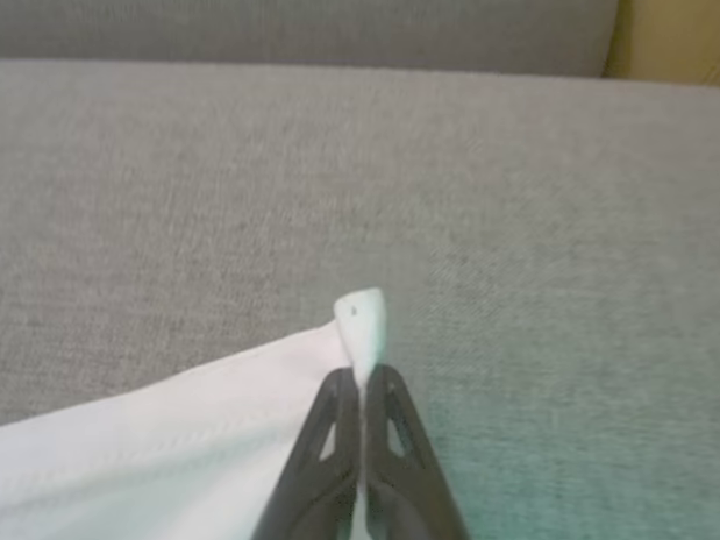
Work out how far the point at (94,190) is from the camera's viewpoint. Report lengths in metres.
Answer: 0.157 metres
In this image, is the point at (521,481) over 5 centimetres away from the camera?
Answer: yes
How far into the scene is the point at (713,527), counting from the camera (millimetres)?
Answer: 106 millimetres
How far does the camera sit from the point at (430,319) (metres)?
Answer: 0.131 metres
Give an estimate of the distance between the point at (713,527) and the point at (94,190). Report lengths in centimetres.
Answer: 16.6 centimetres
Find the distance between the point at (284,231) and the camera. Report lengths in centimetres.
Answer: 14.8 centimetres
